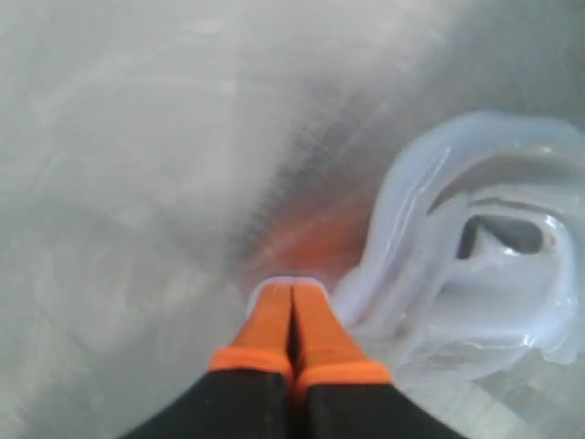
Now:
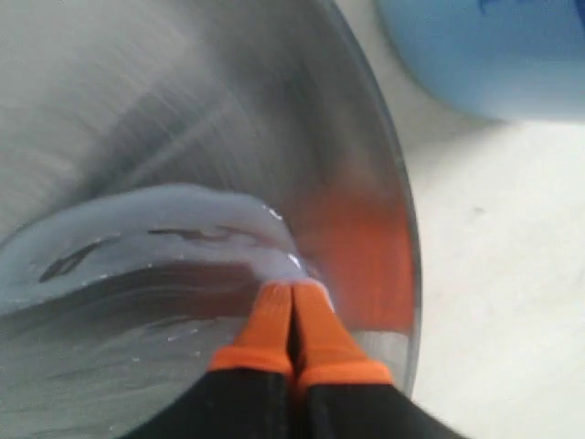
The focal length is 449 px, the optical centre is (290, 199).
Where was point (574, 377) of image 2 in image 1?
out of view
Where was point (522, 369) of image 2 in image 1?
out of view
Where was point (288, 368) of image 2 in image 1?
on the gripper
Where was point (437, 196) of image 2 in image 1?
out of view
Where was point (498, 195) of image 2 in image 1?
out of view
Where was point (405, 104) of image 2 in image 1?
out of view
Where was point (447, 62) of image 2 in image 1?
out of view
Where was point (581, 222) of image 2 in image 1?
out of view
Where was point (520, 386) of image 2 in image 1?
out of view
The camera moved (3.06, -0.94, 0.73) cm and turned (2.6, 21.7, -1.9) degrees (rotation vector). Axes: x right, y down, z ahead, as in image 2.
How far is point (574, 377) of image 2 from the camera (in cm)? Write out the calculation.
Same point in image 1: out of view, so can't triangulate
Estimated depth ≈ 16.1 cm
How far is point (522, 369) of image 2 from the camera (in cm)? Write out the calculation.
Same point in image 1: out of view, so can't triangulate
Estimated depth ≈ 15.2 cm
